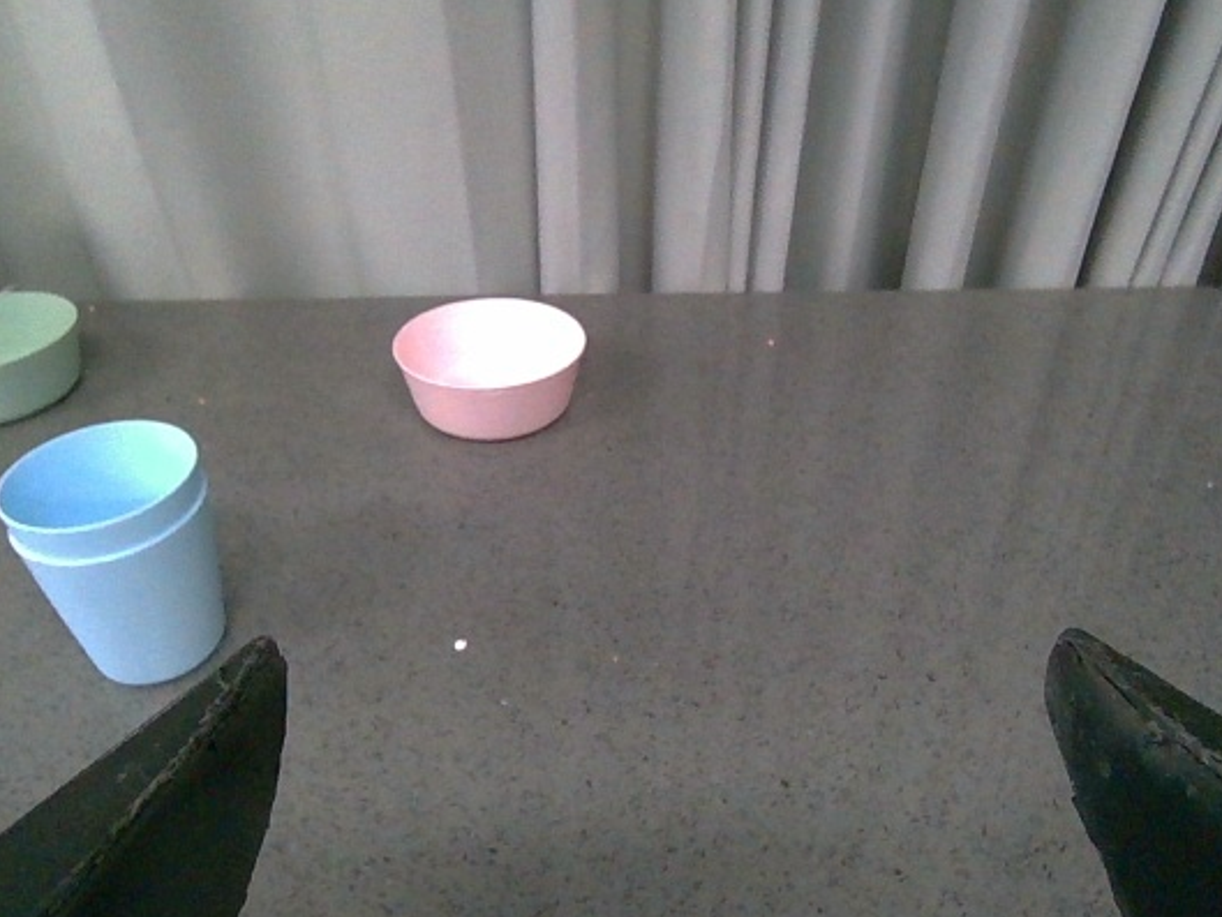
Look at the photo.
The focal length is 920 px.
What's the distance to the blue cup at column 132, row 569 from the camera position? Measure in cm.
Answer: Approximately 36.4 cm.
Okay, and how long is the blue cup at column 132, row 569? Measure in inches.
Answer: Approximately 4.5 in.
